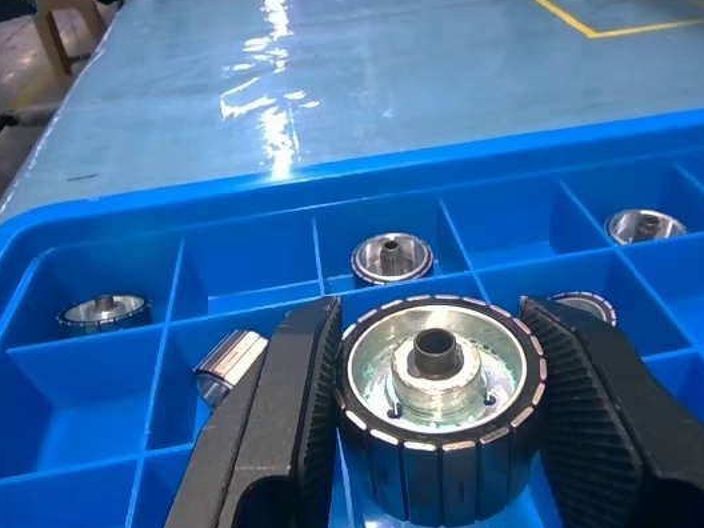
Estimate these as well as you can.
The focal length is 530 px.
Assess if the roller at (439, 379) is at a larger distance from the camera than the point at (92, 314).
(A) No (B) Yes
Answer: A
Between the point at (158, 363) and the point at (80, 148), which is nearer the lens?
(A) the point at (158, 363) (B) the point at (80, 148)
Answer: A
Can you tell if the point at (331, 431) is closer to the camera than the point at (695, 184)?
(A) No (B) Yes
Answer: B
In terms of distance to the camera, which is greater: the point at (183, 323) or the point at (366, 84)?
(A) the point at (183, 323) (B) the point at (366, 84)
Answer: B
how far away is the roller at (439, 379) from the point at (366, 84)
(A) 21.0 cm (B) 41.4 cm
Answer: B
